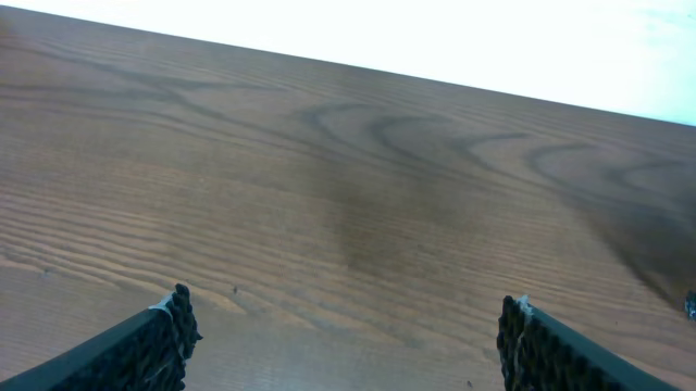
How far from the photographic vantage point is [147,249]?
37.7 cm

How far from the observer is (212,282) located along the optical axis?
36.5 centimetres

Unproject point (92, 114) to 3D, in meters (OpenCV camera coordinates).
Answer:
(-0.329, -0.104, 0.446)

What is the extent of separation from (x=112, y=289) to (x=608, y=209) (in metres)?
0.564

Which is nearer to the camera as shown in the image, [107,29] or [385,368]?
[385,368]

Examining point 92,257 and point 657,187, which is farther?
point 657,187

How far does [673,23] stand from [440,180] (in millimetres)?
287

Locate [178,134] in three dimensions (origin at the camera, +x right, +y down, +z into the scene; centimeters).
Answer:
(-21.5, -7.7, 43.9)

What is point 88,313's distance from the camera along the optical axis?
34.7 cm

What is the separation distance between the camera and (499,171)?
0.438m

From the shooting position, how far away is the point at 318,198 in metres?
0.412

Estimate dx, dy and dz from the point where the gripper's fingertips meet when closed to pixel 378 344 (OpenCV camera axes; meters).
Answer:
(0.029, 0.114, 0.253)

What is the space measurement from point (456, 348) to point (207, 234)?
11.29 inches

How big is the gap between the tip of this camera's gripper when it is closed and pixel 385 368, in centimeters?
28.0

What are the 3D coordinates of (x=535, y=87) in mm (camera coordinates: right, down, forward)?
(249, -146, 473)

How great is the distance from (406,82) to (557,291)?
1.050ft

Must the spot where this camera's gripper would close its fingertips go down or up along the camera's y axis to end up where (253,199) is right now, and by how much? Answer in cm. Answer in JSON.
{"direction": "up", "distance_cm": 3.0}

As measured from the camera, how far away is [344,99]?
1.553 feet

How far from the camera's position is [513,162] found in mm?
444

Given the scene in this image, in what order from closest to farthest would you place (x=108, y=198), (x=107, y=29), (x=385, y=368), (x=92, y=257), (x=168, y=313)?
(x=168, y=313) → (x=385, y=368) → (x=92, y=257) → (x=108, y=198) → (x=107, y=29)

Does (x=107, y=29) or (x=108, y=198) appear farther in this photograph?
(x=107, y=29)

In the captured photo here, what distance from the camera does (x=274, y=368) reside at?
1.099 ft

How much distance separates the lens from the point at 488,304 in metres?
0.369

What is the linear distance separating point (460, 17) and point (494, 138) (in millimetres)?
153

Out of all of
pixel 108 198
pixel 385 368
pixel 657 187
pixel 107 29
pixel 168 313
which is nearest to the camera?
pixel 168 313

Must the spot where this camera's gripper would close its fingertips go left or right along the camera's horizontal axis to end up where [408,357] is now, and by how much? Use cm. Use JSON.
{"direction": "right", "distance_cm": 5.7}

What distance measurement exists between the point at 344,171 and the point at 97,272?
28.5 centimetres
